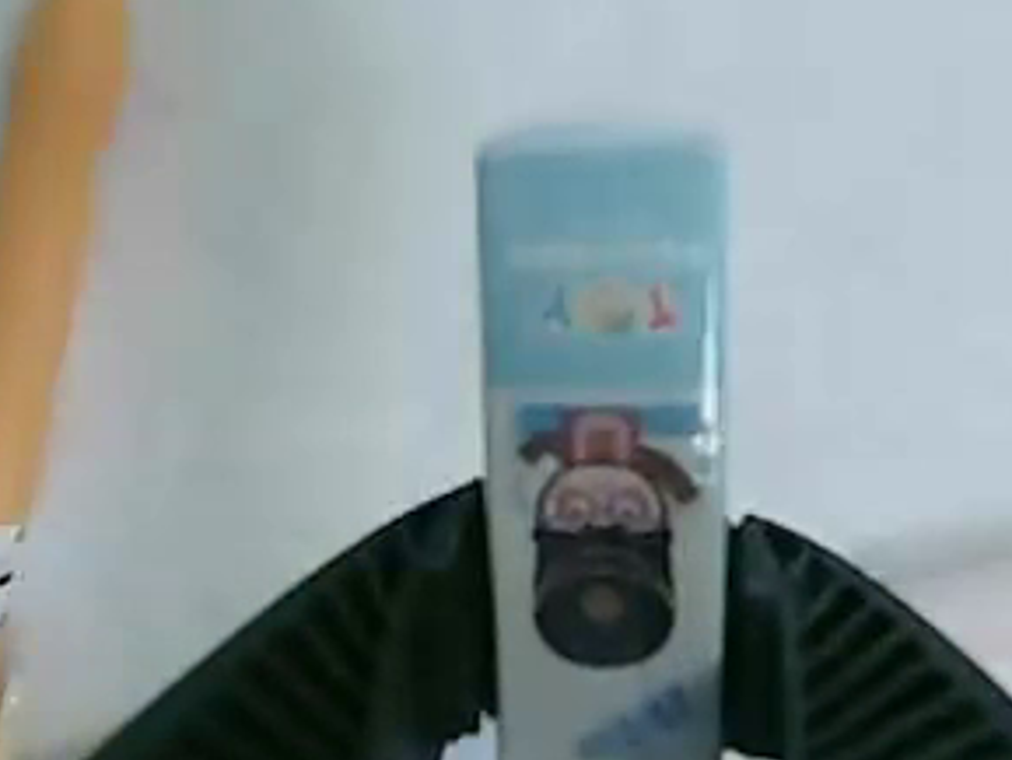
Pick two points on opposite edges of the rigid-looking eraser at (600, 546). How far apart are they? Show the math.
Physical size ≈ 1.9 cm
Opposite edges: (488, 546), (726, 546)
Apparent size = 726 − 488 = 238 px
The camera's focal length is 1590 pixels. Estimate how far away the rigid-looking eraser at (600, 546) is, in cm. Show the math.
Depth = focal length × physical size ÷ apparent size = 1590 × 1.9 ÷ 238 = 12.7 cm
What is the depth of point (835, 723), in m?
0.11
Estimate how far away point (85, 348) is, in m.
0.20
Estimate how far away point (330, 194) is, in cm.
20.0
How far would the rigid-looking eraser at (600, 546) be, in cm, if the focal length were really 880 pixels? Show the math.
Depth = focal length × physical size ÷ apparent size = 880 × 1.9 ÷ 238 = 7.0 cm
